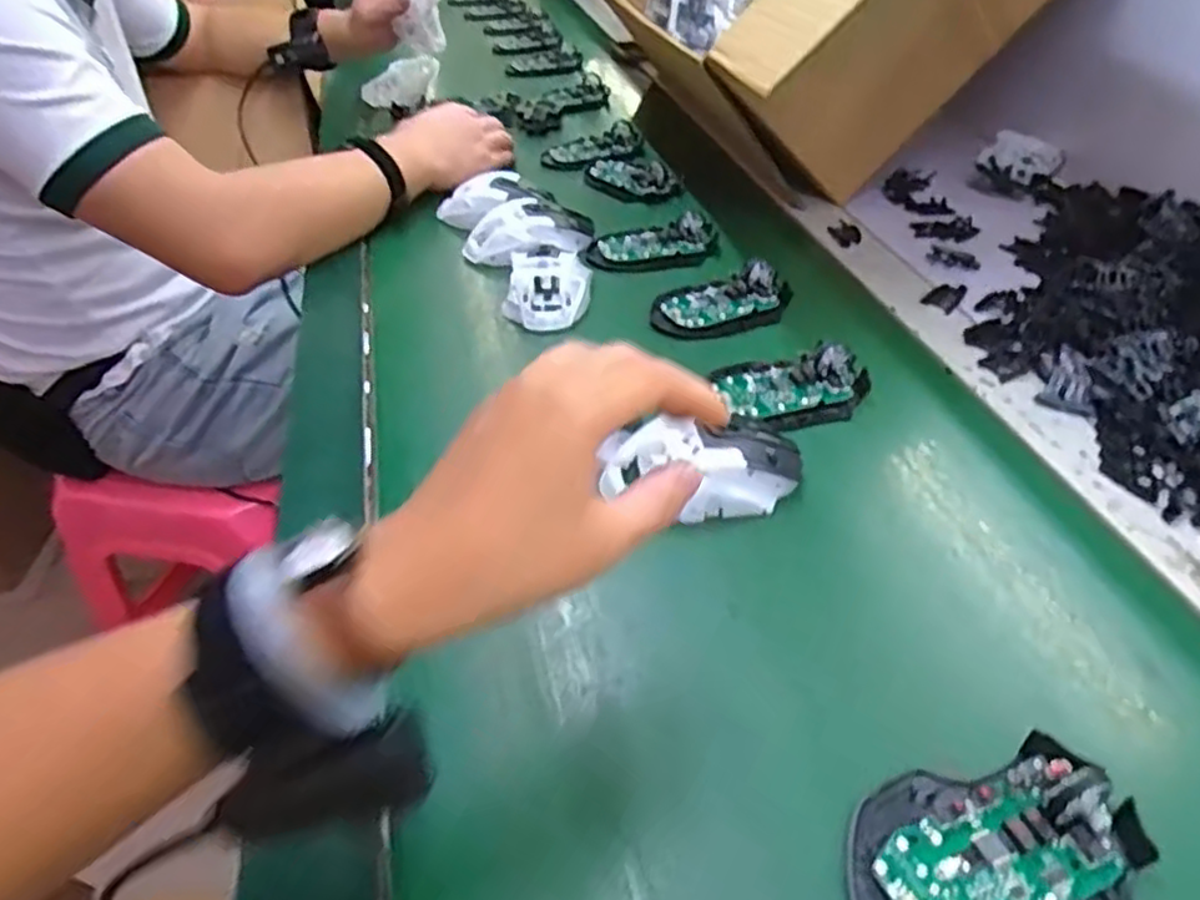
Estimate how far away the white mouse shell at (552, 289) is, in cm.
62.0
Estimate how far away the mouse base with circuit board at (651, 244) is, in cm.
68.8
